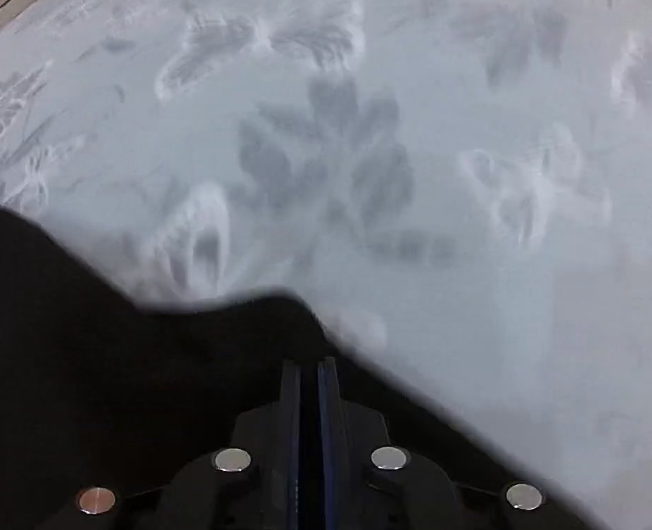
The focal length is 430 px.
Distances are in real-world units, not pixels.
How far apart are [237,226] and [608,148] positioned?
18.4cm

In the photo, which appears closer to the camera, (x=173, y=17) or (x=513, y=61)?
(x=513, y=61)

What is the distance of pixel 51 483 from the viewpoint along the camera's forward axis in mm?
115

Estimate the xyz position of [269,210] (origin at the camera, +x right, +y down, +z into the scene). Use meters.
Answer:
(-0.024, -0.024, 0.186)

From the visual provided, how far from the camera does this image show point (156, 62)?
28.0 centimetres

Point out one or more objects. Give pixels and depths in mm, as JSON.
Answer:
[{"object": "pants", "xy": [24, 343], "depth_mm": 145}]

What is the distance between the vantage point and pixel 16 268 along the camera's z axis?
6.64 inches

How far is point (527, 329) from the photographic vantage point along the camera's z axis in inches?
5.57

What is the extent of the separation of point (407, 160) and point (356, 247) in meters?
0.052

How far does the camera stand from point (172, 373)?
0.138m

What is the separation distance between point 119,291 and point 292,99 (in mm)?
137

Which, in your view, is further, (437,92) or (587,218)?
(437,92)

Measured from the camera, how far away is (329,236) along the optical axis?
0.175 meters

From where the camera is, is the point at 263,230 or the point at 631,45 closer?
the point at 263,230

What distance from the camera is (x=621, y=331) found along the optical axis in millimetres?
134

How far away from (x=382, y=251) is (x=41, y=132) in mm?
265

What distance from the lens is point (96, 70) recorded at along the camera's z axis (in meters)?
0.295

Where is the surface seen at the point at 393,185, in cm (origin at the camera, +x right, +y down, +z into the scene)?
(2.9, -3.4, 18.4)
